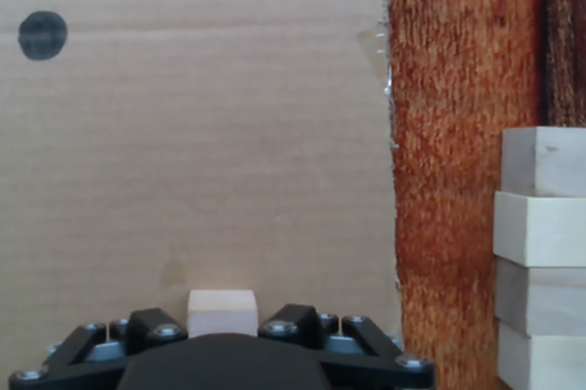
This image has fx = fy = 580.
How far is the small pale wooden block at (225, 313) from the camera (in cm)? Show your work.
True span ≈ 2.8 cm
Edges: (188, 313), (257, 313)
Apparent span = 257 - 188 = 69 px
Depth = focal length × true span / apparent span = 580 × 2.8 / 69 = 23.5 cm
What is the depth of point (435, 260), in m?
0.275
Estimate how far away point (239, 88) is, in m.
0.261
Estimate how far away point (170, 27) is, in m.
0.259
